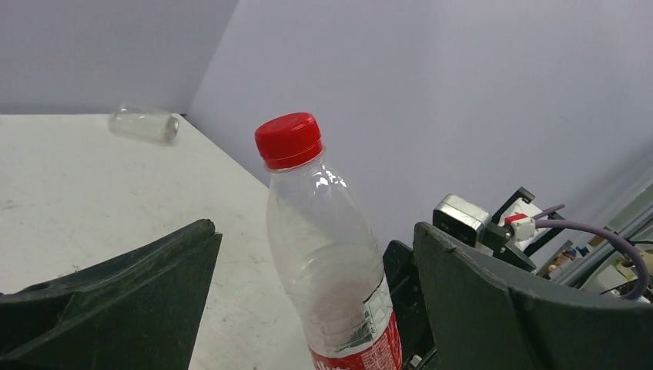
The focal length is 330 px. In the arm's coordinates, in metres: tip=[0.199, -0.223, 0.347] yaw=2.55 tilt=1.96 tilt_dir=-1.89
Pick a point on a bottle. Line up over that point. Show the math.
Bottle: pixel (327, 260)
Where the gripper would land: below the picture
Gap right in the picture ≈ 0.020 m
Gap up in the picture ≈ 0.015 m
Picture right, in the arm's axes = (cos(yaw), sin(yaw)) = (cos(2.55), sin(2.55)) = (-0.830, 0.558)
Picture up, in the arm's axes = (-sin(yaw), cos(yaw)) = (-0.558, -0.830)
Move = gap right × picture right + gap up × picture up = 0.020 × (-0.830, 0.558) + 0.015 × (-0.558, -0.830) = (-0.025, -0.001) m
Target = tip + move = (0.199, -0.223) + (-0.025, -0.001) = (0.174, -0.224) m
Length of the move = √((-0.025)² + (-0.001)²) = 0.025 m
Lined up before moving (within 0.02 m)? 0.025 ≥ 0.02, so no
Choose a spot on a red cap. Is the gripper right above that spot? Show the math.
Red cap: pixel (289, 138)
Where the gripper would land: below the picture
Gap right in the picture ≈ -0.029 m
Gap up in the picture ≈ 0.017 m
Picture right, in the arm's axes = (cos(yaw), sin(yaw)) = (cos(2.55), sin(2.55)) = (-0.830, 0.558)
Picture up, in the arm's axes = (-sin(yaw), cos(yaw)) = (-0.558, -0.830)
Move = gap right × picture right + gap up × picture up = -0.029 × (-0.830, 0.558) + 0.017 × (-0.558, -0.830) = (0.015, -0.030) m
Target = tip + move = (0.199, -0.223) + (0.015, -0.030) = (0.214, -0.253) m
Length of the move = √(0.015² + (-0.030)²) = 0.034 m
Lined up (within 0.02 m)? 0.034 ≥ 0.02, so no
